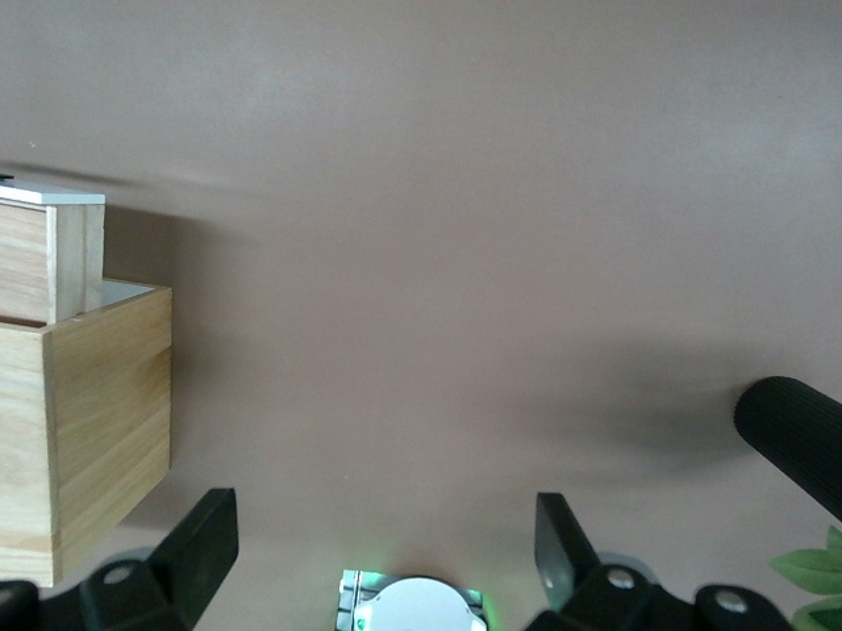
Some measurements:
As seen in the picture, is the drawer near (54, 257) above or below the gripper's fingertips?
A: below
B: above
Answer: B
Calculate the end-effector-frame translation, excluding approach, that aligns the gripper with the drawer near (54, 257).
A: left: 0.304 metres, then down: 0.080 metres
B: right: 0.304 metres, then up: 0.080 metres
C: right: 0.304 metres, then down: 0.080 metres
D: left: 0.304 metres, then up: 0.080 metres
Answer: D
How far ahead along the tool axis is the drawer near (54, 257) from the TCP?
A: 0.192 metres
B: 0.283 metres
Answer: B
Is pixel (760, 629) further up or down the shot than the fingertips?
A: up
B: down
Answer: B
